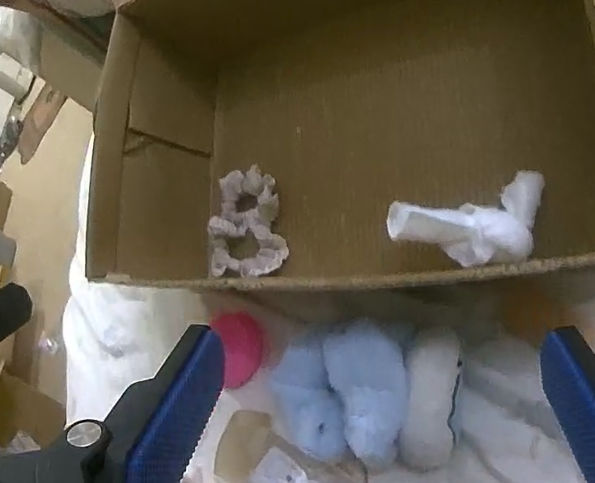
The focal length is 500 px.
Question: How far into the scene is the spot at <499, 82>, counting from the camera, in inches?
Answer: 9.6 inches.

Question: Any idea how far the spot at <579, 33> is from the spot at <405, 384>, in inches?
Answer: 7.9 inches.

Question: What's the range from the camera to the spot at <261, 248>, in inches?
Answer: 12.6 inches.

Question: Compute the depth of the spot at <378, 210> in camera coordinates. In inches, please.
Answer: 10.9 inches.

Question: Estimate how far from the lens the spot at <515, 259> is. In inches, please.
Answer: 8.5 inches.

